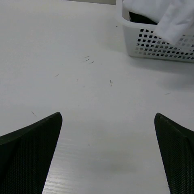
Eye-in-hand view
Question: How far should you strafe to line up with the black garment near (142, 18)? (Unit: m) Answer in a sentence.
Answer: That's 0.071 m right.

Question: Give me the depth of the clothing near (183, 18). (Unit: m) Tell me briefly.
Answer: 0.231 m or so.

Question: how far forward must the claw go to be level with the black garment near (142, 18)
(Unit: m) Tell me briefly.
Answer: Still 0.292 m.

Question: Sideways distance, fingertips to the clothing near (183, 18)? (Unit: m) Tell me briefly.
Answer: 0.107 m right, more or less.

